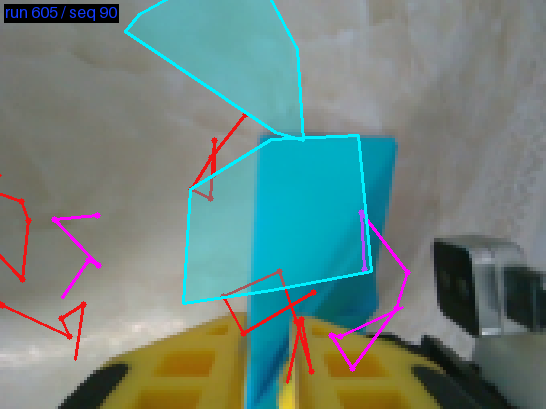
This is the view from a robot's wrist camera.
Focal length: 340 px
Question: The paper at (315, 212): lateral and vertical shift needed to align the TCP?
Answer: Roughly 21 millimeters to the right and 0 millimeters up.

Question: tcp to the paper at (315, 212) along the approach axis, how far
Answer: I'd say 72 millimeters.

